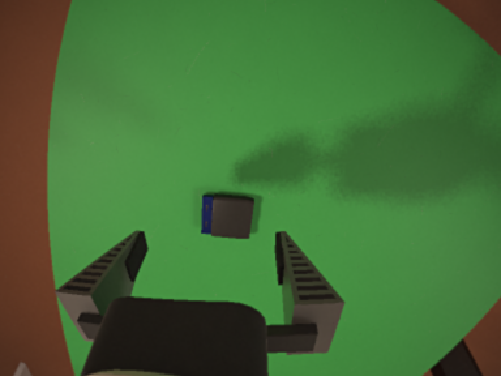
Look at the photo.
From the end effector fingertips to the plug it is 65 millimetres.
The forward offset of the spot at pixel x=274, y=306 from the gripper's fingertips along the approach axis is 67 millimetres.
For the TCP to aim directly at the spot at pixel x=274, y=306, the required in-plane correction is 49 millimetres right and 136 millimetres down.
